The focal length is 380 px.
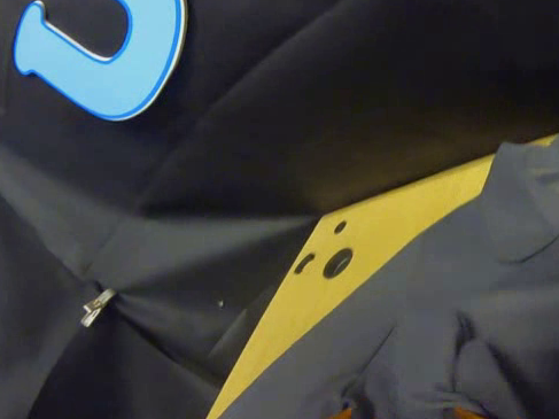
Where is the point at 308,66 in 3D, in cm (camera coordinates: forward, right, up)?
(31.8, 1.8, 15.0)

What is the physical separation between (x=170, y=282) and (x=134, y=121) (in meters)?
0.459

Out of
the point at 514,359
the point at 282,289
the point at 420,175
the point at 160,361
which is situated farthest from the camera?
the point at 160,361

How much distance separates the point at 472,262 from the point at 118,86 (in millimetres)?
429

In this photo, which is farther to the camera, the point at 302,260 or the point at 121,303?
the point at 121,303

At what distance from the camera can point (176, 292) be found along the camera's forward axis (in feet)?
2.624

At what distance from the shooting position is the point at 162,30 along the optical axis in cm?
30.8

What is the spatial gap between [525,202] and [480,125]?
0.115 meters

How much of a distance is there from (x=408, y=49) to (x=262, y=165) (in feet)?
0.872

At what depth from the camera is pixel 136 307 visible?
885 mm

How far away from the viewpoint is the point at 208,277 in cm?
74.3

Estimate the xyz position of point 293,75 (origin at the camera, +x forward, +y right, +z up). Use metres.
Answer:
(0.333, 0.005, 0.146)

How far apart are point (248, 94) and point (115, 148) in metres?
0.271

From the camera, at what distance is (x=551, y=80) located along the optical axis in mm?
241

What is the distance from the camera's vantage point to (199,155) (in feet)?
1.630

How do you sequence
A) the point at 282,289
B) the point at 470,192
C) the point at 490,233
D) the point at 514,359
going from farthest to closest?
the point at 282,289
the point at 470,192
the point at 490,233
the point at 514,359

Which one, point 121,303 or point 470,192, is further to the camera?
point 121,303

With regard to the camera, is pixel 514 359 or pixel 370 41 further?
pixel 370 41

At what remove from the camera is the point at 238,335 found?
0.802m

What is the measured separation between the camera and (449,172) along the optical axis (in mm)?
412

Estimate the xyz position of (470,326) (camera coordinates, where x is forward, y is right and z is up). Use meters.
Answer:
(0.210, 0.126, -0.090)

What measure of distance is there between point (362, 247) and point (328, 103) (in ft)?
0.674

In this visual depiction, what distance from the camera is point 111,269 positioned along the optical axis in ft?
2.713
